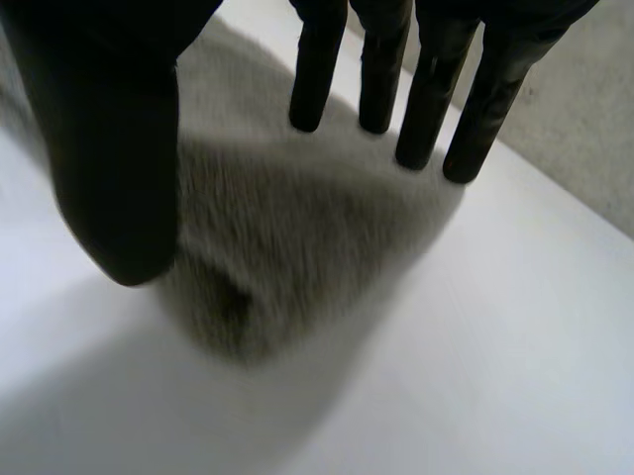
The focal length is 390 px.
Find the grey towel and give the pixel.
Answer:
(296, 247)

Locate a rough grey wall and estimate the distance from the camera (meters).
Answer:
(594, 138), 0.525 meters

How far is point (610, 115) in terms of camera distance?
511mm

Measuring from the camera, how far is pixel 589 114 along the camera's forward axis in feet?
1.723

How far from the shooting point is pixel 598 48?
509mm

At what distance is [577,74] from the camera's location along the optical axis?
52.8 cm

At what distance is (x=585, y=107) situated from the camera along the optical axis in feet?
1.727

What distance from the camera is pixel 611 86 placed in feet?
1.662

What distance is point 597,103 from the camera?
518 mm

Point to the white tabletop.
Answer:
[515, 376]

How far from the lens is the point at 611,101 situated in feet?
1.669
